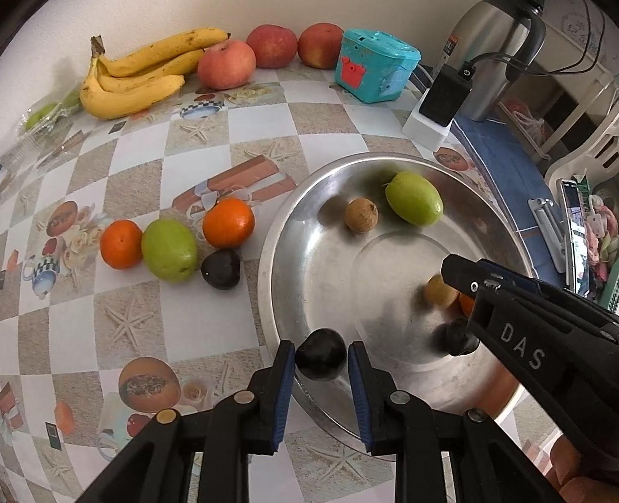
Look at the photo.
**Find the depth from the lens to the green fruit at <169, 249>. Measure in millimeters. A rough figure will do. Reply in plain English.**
I'd say 145 mm.

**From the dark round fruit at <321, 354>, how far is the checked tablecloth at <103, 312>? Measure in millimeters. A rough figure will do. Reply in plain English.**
Around 171 mm.

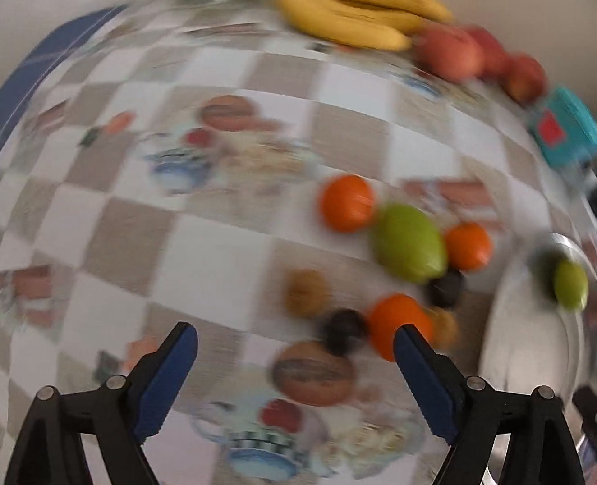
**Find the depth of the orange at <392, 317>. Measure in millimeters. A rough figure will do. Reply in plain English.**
I'd say 131 mm.

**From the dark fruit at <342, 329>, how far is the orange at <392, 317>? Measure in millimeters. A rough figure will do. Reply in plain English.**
Around 26 mm.

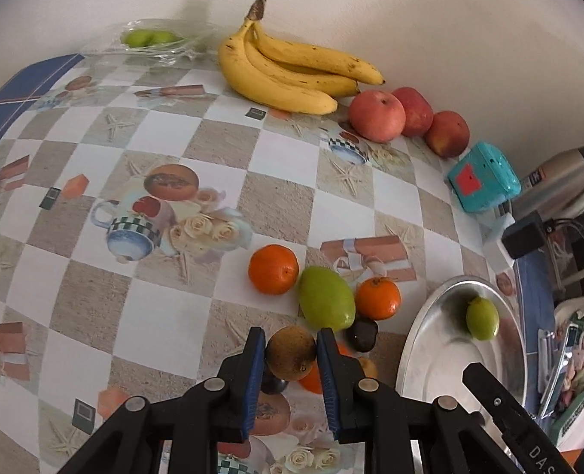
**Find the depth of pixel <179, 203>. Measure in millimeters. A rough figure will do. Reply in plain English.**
I'd say 210 mm.

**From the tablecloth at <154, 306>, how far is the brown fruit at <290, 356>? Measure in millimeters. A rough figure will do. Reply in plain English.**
Around 115 mm.

